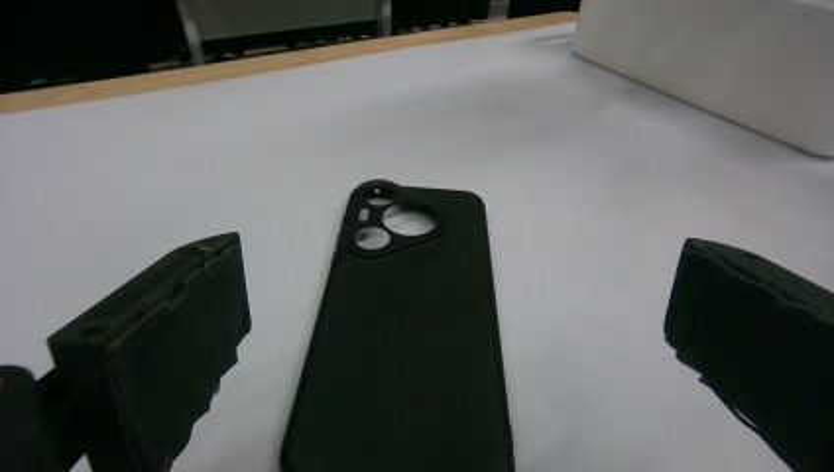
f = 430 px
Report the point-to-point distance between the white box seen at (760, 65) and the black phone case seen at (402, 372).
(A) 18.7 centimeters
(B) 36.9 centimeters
(B)
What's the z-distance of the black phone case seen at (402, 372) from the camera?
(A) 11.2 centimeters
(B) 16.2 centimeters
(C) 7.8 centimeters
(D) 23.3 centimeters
(B)
